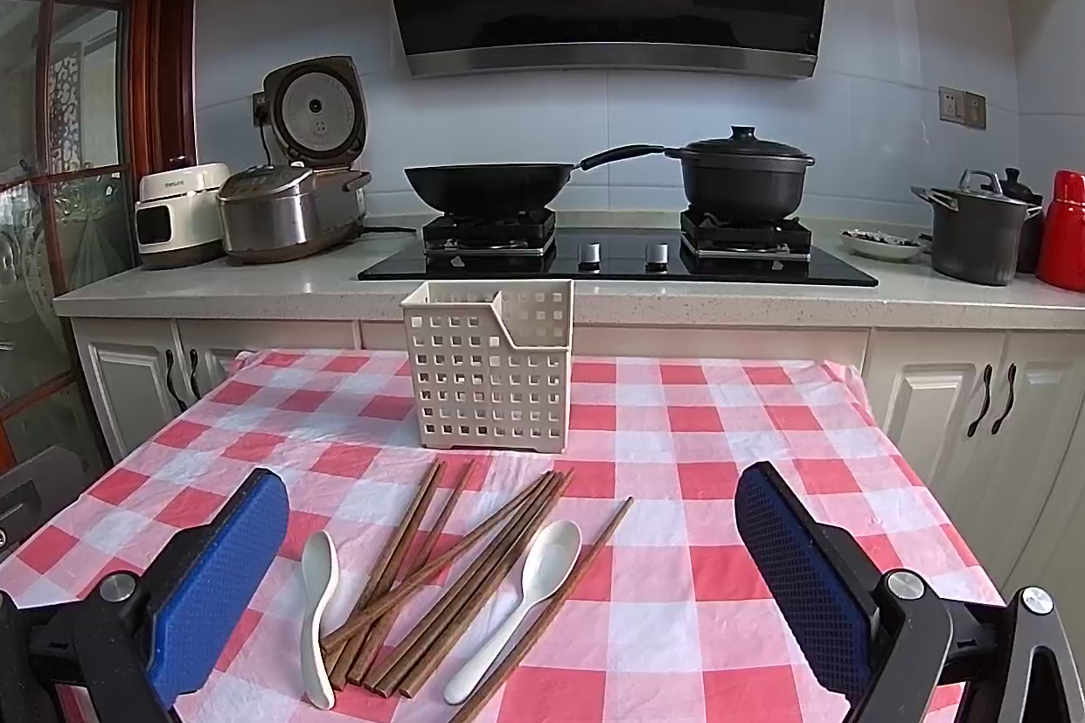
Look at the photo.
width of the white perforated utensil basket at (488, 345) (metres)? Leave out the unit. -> 0.144
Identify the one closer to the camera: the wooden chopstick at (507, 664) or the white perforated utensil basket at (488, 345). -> wooden chopstick
